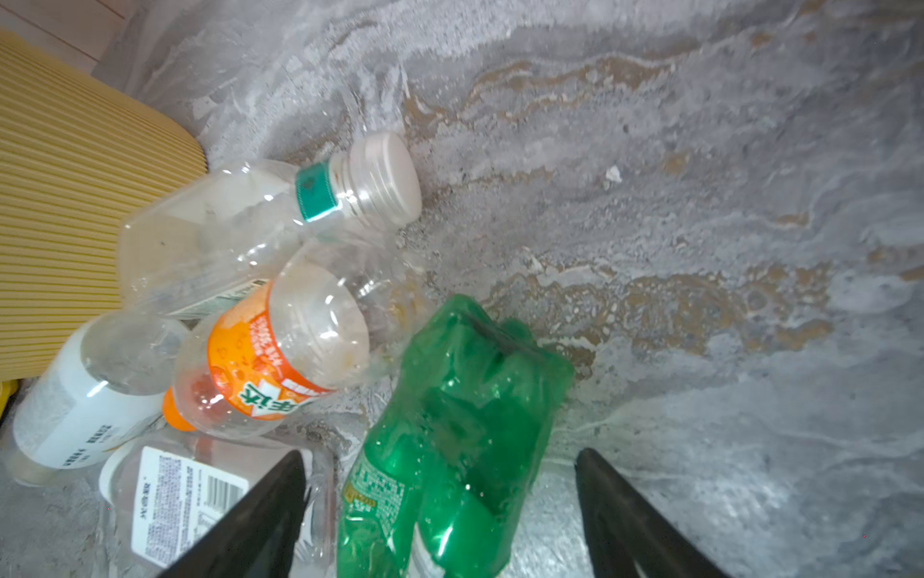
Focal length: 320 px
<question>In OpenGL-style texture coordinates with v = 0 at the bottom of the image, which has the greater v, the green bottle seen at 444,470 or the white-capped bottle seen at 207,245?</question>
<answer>the white-capped bottle</answer>
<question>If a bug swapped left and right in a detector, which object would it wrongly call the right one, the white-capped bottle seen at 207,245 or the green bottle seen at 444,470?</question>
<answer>the white-capped bottle</answer>
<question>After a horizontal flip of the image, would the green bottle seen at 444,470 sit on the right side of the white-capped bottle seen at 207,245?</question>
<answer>no</answer>
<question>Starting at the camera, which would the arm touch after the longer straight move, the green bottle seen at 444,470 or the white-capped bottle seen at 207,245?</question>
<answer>the white-capped bottle</answer>
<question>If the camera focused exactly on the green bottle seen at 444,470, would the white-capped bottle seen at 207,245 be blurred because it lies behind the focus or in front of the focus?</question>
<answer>behind the focus</answer>
